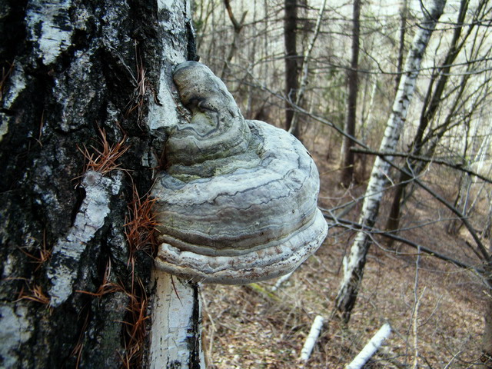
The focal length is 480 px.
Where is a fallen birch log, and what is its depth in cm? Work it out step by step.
Pixel: (311, 338)
Edge pixels: (302, 360), (320, 316)
Span in the image = √((320 - 302)² + (360 - 316)²) = 48 px
Physical span ≈ 30.0 cm
Depth = focal length × physical span / span in the image = 480 × 30.0 / 48 = 300.0 cm
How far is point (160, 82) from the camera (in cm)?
137.9
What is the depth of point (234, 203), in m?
1.291
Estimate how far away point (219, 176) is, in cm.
133.2
